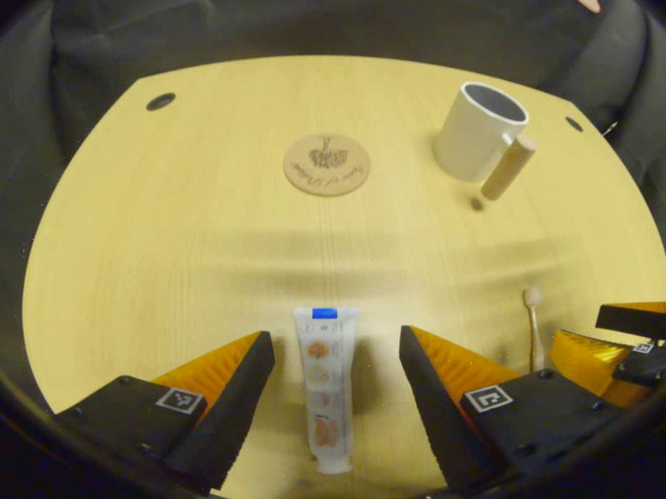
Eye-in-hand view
For a two-finger grasp, how wide is the coaster @ [327, 159]?
=> About 3.5 inches.
Need the closer of the coaster @ [327, 159] and the cup @ [484, 126] to the camera.
=> The cup.
Work out how far the coaster @ [327, 159] is from the cup @ [484, 126].
=> About 6.5 inches.
